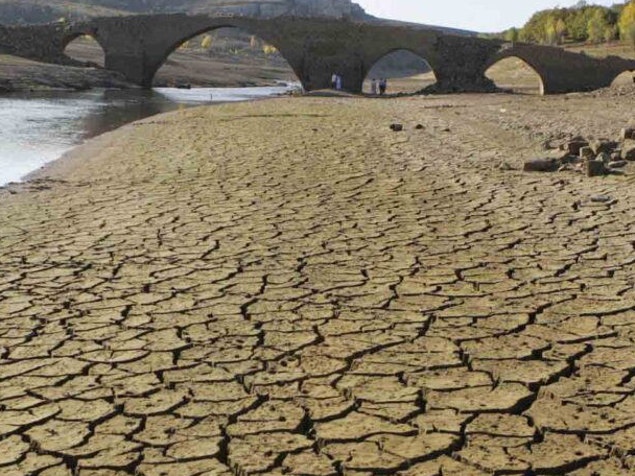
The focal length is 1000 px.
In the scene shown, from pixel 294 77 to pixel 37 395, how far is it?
196ft

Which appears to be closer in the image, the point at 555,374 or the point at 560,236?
the point at 555,374

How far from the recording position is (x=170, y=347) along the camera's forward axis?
4.22 metres

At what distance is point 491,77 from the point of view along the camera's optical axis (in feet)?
140

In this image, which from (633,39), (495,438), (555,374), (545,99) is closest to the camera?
(495,438)

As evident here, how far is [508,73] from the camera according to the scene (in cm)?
4233

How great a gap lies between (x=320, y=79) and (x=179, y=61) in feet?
63.8

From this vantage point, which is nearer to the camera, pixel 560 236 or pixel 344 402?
pixel 344 402

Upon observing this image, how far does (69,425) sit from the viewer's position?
334cm

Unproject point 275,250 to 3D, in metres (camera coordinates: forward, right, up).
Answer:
(6.18, -0.26, -0.07)

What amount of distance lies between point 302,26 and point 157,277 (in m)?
33.7

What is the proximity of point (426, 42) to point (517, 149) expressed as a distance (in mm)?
25548

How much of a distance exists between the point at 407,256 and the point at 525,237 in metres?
0.98

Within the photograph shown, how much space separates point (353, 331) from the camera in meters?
4.47

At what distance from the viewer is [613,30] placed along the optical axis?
4348 centimetres

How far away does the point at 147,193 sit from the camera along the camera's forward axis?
28.5ft

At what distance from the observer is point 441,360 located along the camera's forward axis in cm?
407

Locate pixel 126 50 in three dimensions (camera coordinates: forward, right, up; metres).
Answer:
(40.36, -7.78, 7.66)

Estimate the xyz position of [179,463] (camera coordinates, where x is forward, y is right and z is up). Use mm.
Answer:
(3056, -424, -693)

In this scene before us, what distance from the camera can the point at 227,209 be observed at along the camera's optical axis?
25.2 feet

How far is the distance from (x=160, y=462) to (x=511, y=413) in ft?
4.05

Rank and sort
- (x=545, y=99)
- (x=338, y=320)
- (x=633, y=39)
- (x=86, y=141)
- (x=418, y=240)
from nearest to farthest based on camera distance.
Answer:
1. (x=338, y=320)
2. (x=418, y=240)
3. (x=86, y=141)
4. (x=545, y=99)
5. (x=633, y=39)

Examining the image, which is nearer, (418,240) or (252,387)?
(252,387)
